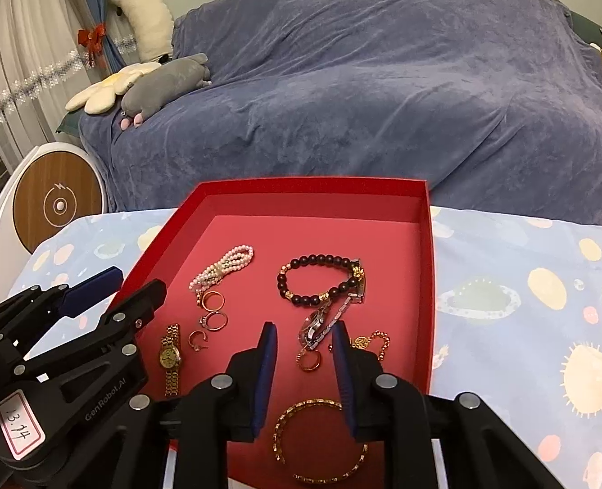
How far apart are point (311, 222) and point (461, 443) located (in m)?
0.25

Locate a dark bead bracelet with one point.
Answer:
[319, 282]

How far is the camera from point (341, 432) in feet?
0.46

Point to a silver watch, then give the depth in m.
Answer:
(319, 325), 0.184 m

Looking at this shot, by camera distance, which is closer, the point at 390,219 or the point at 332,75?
the point at 390,219

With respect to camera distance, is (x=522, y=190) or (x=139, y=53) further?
(x=139, y=53)

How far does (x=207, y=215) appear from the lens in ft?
1.03

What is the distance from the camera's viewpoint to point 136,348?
9.2cm

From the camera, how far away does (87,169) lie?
0.89 m

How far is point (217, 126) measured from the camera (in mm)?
757

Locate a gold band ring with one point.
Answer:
[309, 362]

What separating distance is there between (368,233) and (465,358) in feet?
0.47

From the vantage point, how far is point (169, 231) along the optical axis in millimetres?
258

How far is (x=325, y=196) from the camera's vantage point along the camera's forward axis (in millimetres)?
264

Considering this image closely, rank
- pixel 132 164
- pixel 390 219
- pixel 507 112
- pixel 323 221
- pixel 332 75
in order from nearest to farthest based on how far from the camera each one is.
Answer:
pixel 390 219
pixel 323 221
pixel 507 112
pixel 332 75
pixel 132 164

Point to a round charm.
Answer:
(359, 342)

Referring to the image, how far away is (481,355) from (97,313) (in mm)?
377

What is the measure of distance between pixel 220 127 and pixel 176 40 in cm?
101.2

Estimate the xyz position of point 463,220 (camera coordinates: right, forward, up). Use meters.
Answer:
(0.162, 0.243, 0.026)

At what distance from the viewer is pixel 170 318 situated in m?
0.23

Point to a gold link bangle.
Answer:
[319,442]

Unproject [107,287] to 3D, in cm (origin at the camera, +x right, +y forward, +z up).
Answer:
(-13.6, 15.9, -2.8)
